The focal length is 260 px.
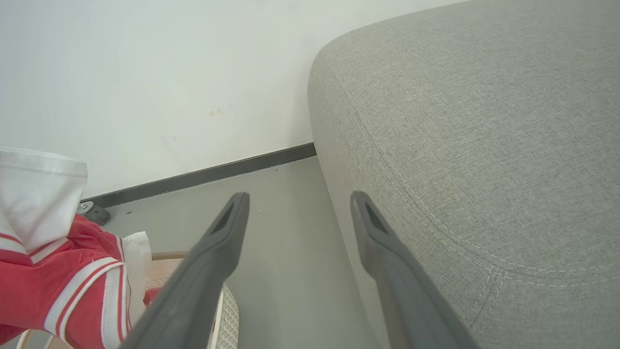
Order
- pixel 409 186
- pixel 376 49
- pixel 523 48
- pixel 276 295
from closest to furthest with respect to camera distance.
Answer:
pixel 409 186 → pixel 523 48 → pixel 376 49 → pixel 276 295

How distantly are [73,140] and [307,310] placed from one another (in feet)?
2.21

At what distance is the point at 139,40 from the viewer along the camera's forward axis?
0.49 meters

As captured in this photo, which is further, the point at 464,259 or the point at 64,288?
the point at 64,288

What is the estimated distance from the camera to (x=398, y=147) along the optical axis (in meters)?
0.23

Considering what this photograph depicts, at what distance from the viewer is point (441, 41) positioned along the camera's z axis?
0.32 meters

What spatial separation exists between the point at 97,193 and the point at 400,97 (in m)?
0.83

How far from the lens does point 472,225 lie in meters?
0.17

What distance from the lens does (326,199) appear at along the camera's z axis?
61.3cm

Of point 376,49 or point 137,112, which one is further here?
point 137,112

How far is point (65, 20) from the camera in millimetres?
451

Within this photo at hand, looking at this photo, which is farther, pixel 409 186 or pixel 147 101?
pixel 147 101

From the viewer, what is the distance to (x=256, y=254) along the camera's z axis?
1.782 feet

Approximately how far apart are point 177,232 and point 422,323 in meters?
0.68

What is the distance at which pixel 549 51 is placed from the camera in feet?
0.81

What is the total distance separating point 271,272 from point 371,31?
476 millimetres

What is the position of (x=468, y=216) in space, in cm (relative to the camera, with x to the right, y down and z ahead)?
(10.9, 2.9, 16.9)

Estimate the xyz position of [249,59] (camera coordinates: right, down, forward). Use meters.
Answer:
(-0.125, -0.242, 0.547)

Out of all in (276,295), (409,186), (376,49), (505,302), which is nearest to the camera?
(505,302)

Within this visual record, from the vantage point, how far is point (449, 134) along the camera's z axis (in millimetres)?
212

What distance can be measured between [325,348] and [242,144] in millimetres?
505

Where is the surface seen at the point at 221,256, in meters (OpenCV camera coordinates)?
(-0.028, 0.026, 0.078)

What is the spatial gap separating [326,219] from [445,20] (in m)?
0.41
